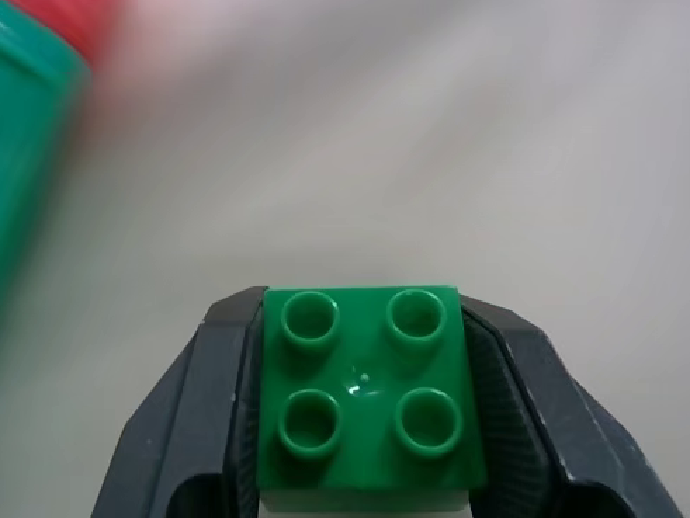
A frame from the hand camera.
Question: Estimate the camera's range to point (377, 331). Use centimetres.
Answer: The camera is 8.2 centimetres from point (377, 331).

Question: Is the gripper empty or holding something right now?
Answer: holding something

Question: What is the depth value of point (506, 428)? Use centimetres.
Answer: Estimated at 6.7 centimetres.

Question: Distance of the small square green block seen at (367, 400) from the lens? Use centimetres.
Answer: It's 7.7 centimetres away.

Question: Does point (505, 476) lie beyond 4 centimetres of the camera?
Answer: yes

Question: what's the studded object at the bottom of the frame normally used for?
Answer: building toy structures

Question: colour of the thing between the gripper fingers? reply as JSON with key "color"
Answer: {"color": "green"}

